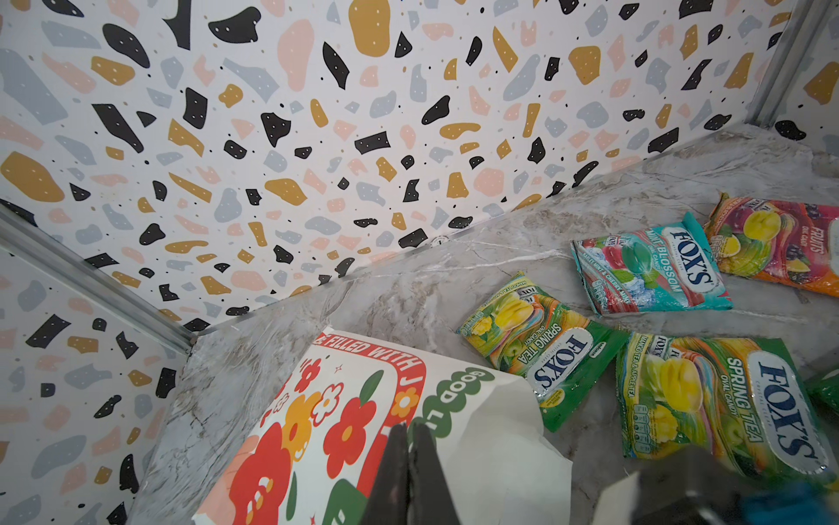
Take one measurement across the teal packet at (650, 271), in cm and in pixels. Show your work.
Real size ~ 11.0 cm
Opposite edges: (640, 230), (660, 311)
Size in pixels = sqrt((660 - 640)**2 + (311 - 230)**2) = 83 px
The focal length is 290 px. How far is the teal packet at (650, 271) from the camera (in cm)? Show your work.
Depth = focal length * real size / size in pixels = 290 * 11.0 / 83 = 38.4 cm
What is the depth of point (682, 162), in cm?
50.8
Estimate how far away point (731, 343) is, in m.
0.299
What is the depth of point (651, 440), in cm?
27.3
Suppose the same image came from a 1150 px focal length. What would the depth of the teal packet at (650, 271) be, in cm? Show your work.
Depth = focal length * real size / size in pixels = 1150 * 11.0 / 83 = 152.4 cm
